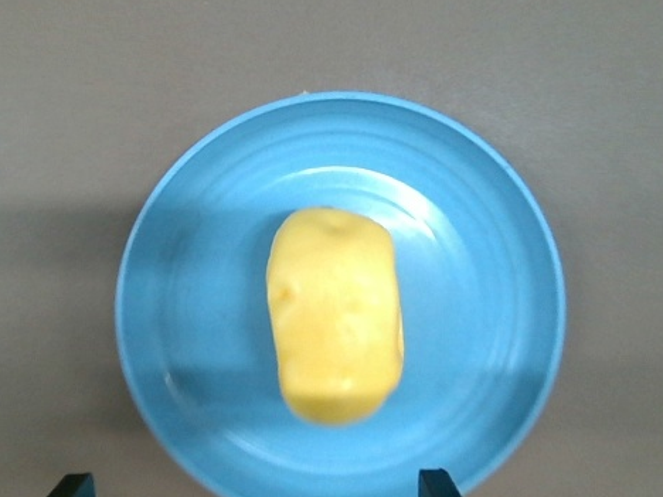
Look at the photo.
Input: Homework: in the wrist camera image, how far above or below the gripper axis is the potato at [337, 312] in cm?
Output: Up by 4.3 centimetres.
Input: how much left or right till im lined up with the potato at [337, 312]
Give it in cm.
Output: Right by 2.8 centimetres.
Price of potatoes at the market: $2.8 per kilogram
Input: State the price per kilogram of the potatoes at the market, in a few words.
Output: $2.8 per kilogram
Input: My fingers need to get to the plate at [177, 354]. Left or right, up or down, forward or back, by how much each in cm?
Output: Left by 4.3 centimetres, up by 1.5 centimetres and forward by 9.7 centimetres.
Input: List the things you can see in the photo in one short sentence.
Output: A yellow potato-like object on a blue plate, on a grey-brown surface, with two dark gripper tips at the bottom edge.
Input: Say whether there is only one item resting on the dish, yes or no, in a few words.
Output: Yes, just one.
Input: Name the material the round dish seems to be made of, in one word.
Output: Plastic
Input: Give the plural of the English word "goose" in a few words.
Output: The plural is "geese".
